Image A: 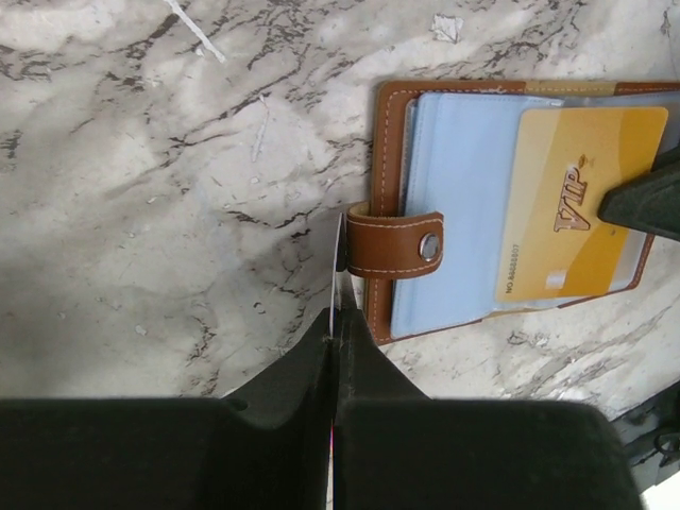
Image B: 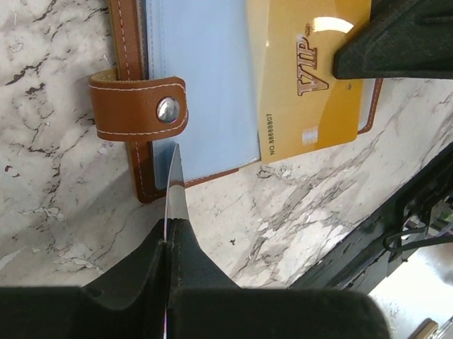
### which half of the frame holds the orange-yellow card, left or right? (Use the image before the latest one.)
right

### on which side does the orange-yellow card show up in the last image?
right

